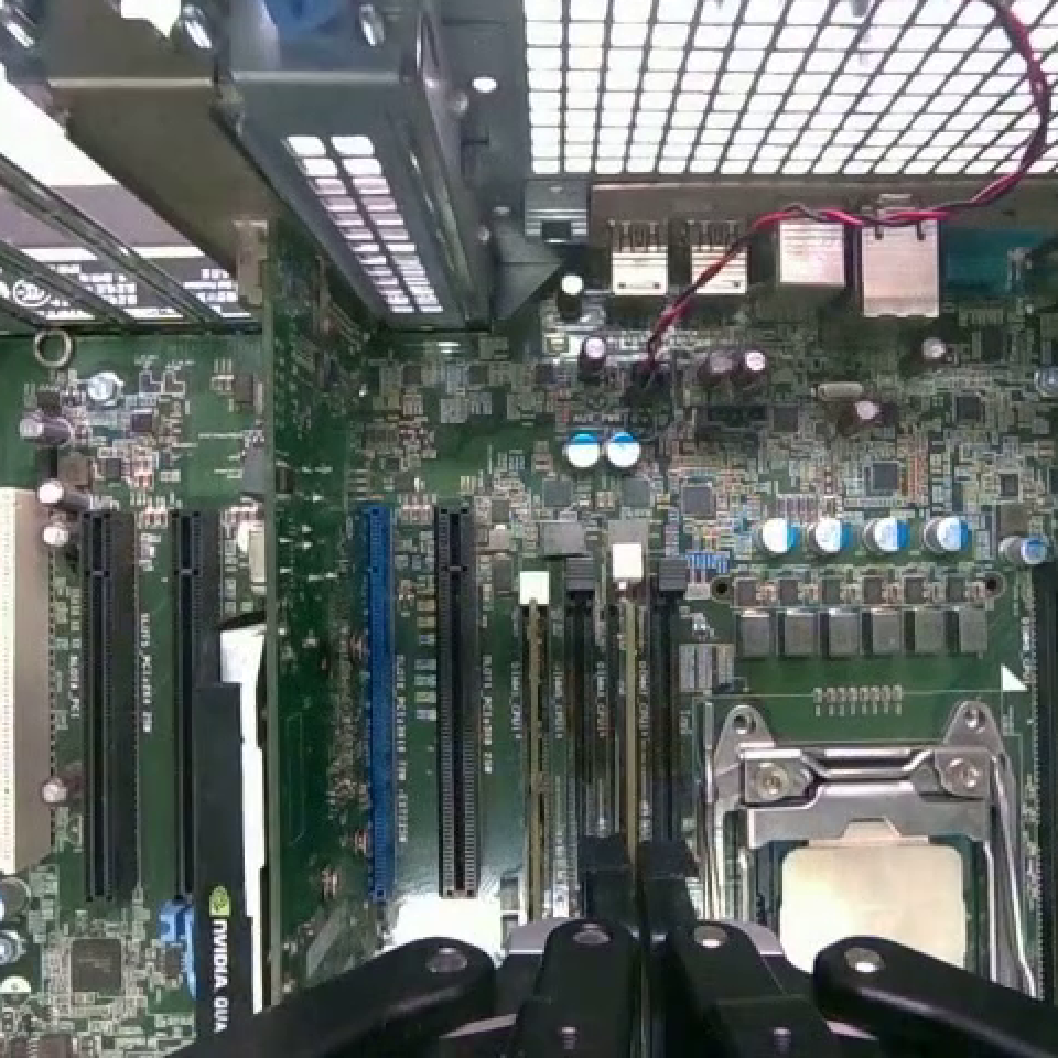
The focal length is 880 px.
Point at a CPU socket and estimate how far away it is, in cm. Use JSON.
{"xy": [871, 880], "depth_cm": 20.2}
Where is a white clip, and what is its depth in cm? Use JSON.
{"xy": [627, 565], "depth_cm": 19.1}
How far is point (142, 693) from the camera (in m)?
0.206
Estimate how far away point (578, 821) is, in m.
0.205
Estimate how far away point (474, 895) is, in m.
0.205
